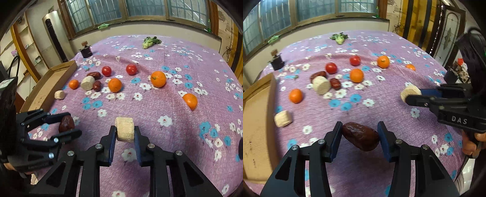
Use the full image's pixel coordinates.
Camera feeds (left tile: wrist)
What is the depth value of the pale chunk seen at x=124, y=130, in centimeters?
10.5 centimeters
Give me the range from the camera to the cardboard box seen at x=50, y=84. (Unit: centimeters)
32.5 centimeters
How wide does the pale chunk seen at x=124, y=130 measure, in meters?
0.020 meters
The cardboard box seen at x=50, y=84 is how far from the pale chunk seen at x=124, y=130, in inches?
16.6 inches
